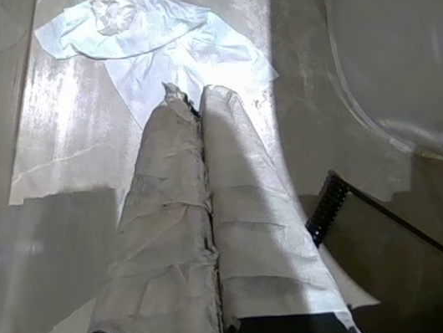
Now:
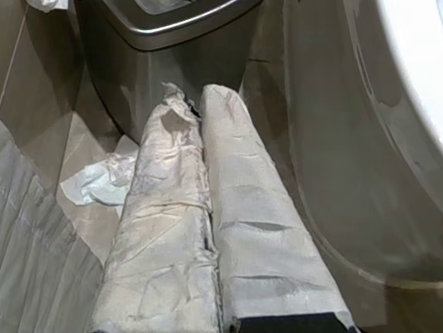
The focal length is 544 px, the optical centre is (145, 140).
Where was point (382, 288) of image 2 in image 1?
[410, 157]
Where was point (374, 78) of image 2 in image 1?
out of view
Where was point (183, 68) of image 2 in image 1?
out of view
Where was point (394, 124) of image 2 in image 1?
out of view
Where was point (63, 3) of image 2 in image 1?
out of view
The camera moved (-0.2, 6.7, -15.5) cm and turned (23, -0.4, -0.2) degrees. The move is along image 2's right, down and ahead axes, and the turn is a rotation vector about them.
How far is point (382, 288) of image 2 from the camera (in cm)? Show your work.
In image 1: (410, 157)
Lens distortion: small
Corrected for the turn = (410, 157) rotated by (-23, 0.4, 0.2) degrees = (442, 393)
Parallax in y = 393 - 288 = 105 px
Pixels from centre = 393 - 140 = 253 px
Depth = (focal length * move down - pixels from centre * move ahead) / parallax = (544 * 6.7 - 253 * (-15.5)) / 105 = (3644.8 - (-3921.5)) / 105 = 7566.3 / 105 = 72.1 cm
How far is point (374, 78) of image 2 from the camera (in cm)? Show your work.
In image 1: out of view, so can't triangulate
Estimated depth ~ 43.4 cm
